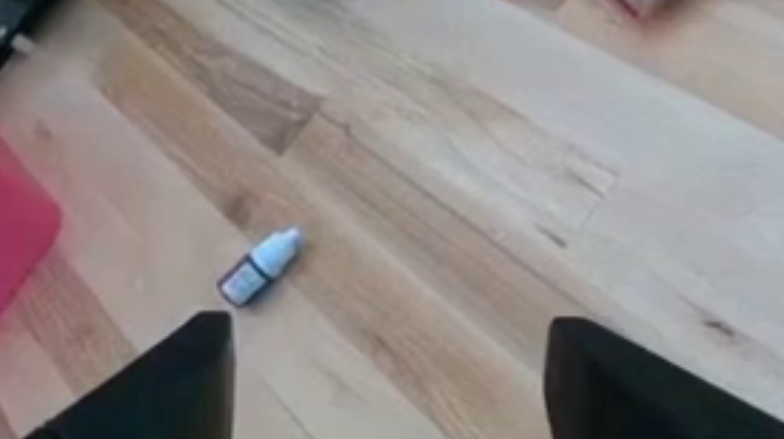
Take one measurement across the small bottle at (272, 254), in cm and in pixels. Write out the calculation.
Real size ≈ 4.8 cm
Edge pixels: (229, 299), (297, 230)
Apparent size = sqrt((297 - 229)^2 + (299 - 230)^2) = 97 px
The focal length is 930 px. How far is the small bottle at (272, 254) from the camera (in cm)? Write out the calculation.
Distance = focal length * real size / apparent size = 930 * 4.8 / 97 = 46.0 cm
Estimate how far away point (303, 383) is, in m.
0.439
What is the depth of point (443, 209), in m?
0.433
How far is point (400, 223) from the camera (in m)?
0.444
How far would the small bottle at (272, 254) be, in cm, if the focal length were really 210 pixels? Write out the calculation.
Distance = focal length * real size / apparent size = 210 * 4.8 / 97 = 10.4 cm
